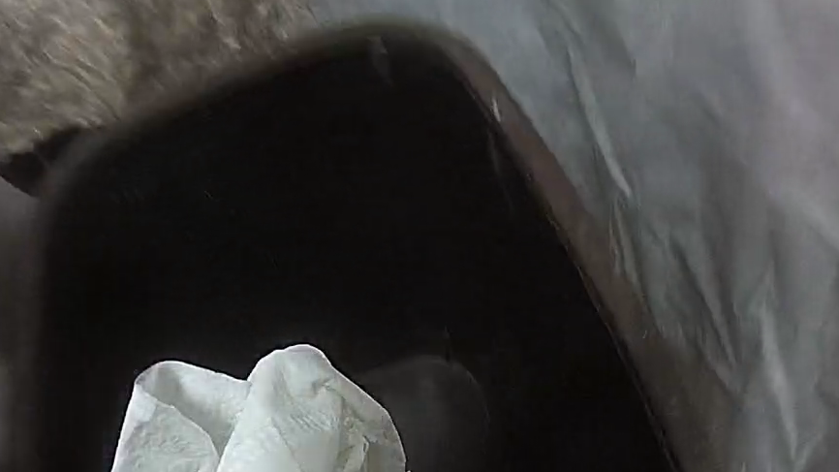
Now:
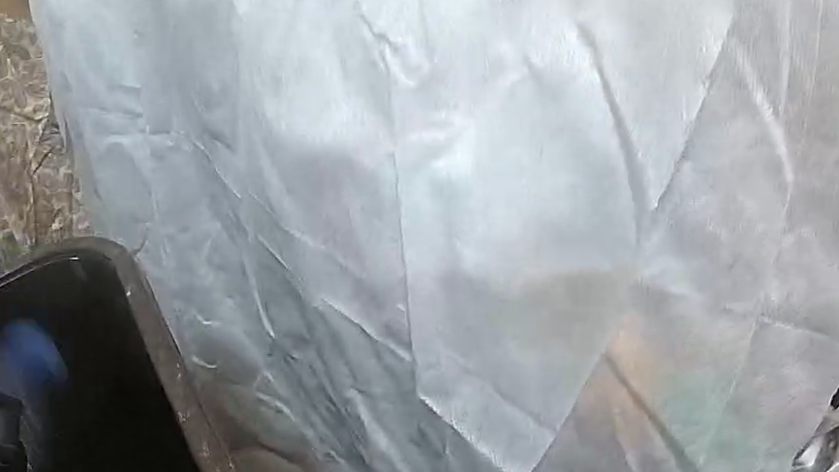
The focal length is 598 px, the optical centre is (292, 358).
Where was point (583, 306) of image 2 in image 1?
out of view
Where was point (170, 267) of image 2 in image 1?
hidden
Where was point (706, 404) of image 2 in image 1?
out of view
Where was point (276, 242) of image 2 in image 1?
[725, 93]
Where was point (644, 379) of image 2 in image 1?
out of view
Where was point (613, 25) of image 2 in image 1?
out of view
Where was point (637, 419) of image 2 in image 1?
out of view
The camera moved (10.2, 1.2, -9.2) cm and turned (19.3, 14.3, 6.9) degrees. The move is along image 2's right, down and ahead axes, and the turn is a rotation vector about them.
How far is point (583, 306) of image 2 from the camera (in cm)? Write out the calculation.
Match in image 1: out of view, so can't triangulate
Estimated depth ≈ 16.5 cm
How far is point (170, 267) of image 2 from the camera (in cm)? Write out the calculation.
Match in image 1: hidden, so can't triangulate
Estimated depth ≈ 51.9 cm
